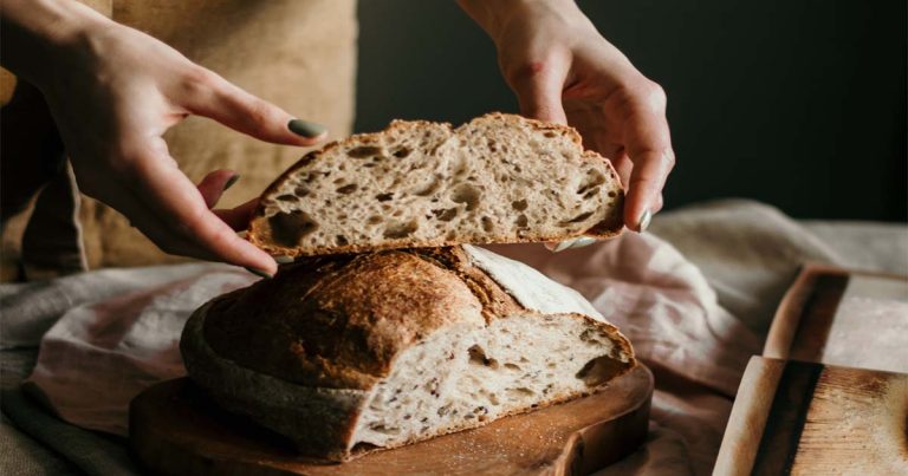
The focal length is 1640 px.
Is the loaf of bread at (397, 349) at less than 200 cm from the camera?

Yes.

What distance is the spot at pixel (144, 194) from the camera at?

The picture puts the spot at pixel (144, 194) at a depth of 75.8 cm.

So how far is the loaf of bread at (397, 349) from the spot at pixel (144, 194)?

distance from the loaf of bread at (397, 349) to the spot at pixel (144, 194) is roughly 13.9 cm

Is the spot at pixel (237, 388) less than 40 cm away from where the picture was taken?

No.

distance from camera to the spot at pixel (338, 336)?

The range from the camera to the spot at pixel (338, 336) is 79.5 cm.

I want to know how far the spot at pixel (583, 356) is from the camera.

The camera depth at the spot at pixel (583, 356) is 87.4 cm.

